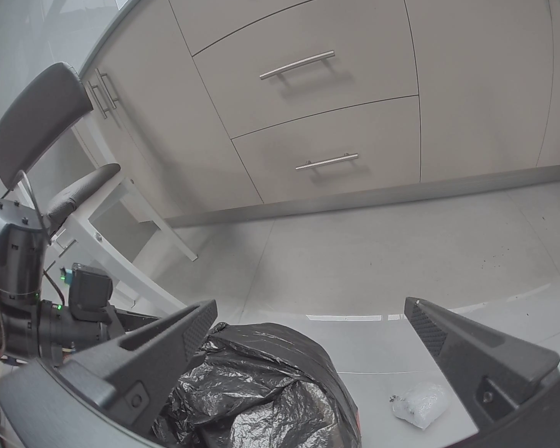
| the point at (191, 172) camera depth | 61.1 cm |
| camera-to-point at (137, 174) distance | 69.4 cm |
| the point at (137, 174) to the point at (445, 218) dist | 107.7 cm |
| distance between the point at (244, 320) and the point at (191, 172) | 47.1 cm |
